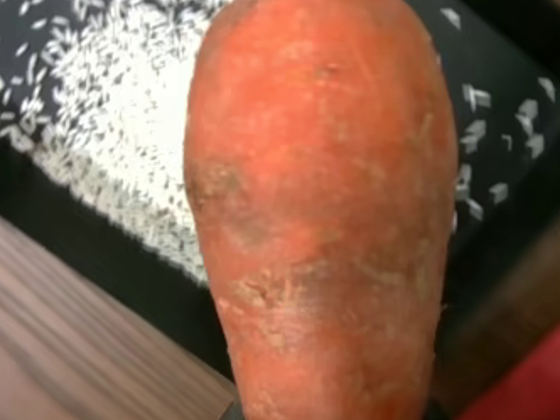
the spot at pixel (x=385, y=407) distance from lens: 7.7 cm
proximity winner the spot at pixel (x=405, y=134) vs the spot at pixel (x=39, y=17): The spot at pixel (x=405, y=134)
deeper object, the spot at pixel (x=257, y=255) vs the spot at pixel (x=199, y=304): The spot at pixel (x=199, y=304)
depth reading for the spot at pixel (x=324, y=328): 7.4 cm
